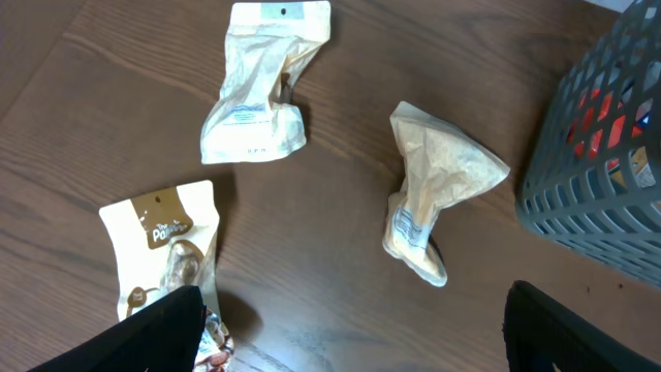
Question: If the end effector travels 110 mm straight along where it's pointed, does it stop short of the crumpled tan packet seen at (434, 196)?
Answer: yes

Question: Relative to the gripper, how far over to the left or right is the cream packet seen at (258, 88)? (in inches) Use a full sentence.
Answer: In the left-right direction, the cream packet seen at (258, 88) is displaced from the claw by 3.4 in to the left.

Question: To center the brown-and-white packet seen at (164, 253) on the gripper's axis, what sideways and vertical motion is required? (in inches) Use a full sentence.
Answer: To line the gripper up with the brown-and-white packet seen at (164, 253) in its own frame, it should move 7.7 in to the left and 6.7 in down.

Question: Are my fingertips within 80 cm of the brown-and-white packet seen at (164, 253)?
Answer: yes

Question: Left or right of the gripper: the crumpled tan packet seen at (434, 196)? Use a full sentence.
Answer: Relative to the gripper, the crumpled tan packet seen at (434, 196) is on the right.

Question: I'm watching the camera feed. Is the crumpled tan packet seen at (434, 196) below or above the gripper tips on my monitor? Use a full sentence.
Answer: In the frame, the crumpled tan packet seen at (434, 196) is above the gripper tips.

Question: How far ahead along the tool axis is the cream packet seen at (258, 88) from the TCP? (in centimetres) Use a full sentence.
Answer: The along-axis distance from the fingertips to the cream packet seen at (258, 88) works out to 32.6 cm.

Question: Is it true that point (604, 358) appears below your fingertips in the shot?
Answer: Yes.

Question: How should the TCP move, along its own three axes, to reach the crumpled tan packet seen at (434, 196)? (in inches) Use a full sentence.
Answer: Using the gripper's own axes, the move from the fingertips to the crumpled tan packet seen at (434, 196) is 4.3 in to the right, 3.9 in down and 9.9 in forward.

